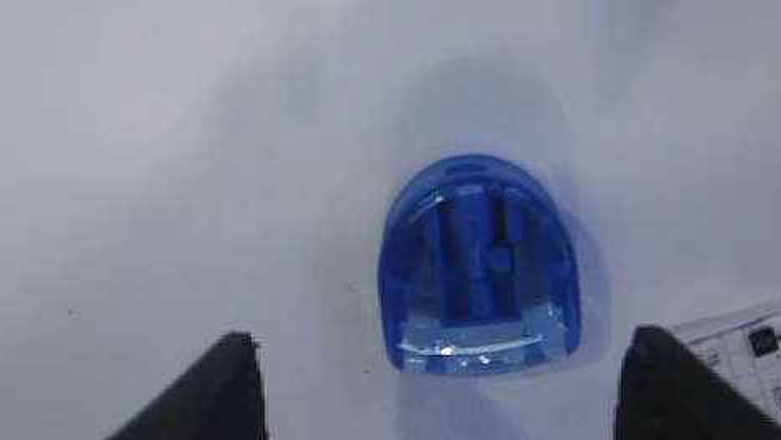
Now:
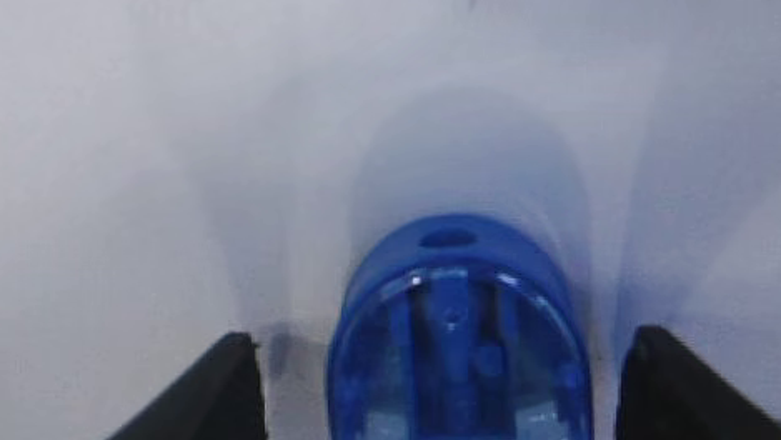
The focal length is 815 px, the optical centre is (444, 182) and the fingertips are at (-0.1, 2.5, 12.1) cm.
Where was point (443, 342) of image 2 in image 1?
[465, 245]
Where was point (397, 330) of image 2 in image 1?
[430, 236]
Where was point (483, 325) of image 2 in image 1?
[495, 231]
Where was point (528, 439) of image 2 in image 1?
[531, 325]
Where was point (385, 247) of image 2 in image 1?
[417, 179]
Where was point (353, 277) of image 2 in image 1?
[393, 204]
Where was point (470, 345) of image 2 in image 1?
[486, 247]
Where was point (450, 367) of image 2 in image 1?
[471, 266]
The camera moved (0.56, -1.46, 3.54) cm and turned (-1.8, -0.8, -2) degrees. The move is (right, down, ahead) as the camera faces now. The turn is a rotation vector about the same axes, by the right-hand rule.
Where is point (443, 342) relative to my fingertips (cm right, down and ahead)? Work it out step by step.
Same point in image 1: (465, 245)
Lens distortion: small
With the camera's turn undone = (465, 245) rotated by (1.8, 0.8, 2) degrees = (475, 220)
Parallax in y = 220 - 342 = -122 px
Pixels from centre = 220 - 182 = 38 px
Depth = (focal length · move down - pixels from centre · move ahead) / parallax = (815 · (-1.46) - 38 · 3.54) / (-122) = (-1189.9 - 134.52) / (-122) = -1324.42 / (-122) = 10.9 cm
Right of the camera = (x - centre x) · depth / focal length = (443 - 444) · 10.9 / 815 = 0.0 cm
Down from the camera = (y - centre y) · depth / focal length = (342 - 182) · 10.9 / 815 = 2.1 cm
From the fingertips = (right, down, depth) - fingertips = (0.0, 2.1, 10.9) - (-0.1, 2.5, 12.1) = (0.1, -0.4, -1.2) cm
If I closed now, would that point be between the fingertips? yes
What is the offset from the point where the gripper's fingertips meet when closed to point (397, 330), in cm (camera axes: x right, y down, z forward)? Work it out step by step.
Same point in image 1: (430, 236)
Lens distortion: small
With the camera's turn undone = (430, 236) rotated by (1.8, 0.8, 2) degrees = (440, 210)
Parallax in y = 210 - 330 = -120 px
Pixels from centre = 210 - 182 = 28 px
Depth = (focal length · move down - pixels from centre · move ahead) / parallax = (815 · (-1.46) - 28 · 3.54) / (-120) = (-1189.9 - 99.12) / (-120) = -1289.02 / (-120) = 10.7 cm
Right of the camera = (x - centre x) · depth / focal length = (397 - 444) · 10.7 / 815 = -0.6 cm
Down from the camera = (y - centre y) · depth / focal length = (330 - 182) · 10.7 / 815 = 1.9 cm
From the fingertips = (right, down, depth) - fingertips = (-0.6, 1.9, 10.7) - (-0.1, 2.5, 12.1) = (-0.5, -0.6, -1.4) cm
If I closed now, would that point be between the fingertips? maybe
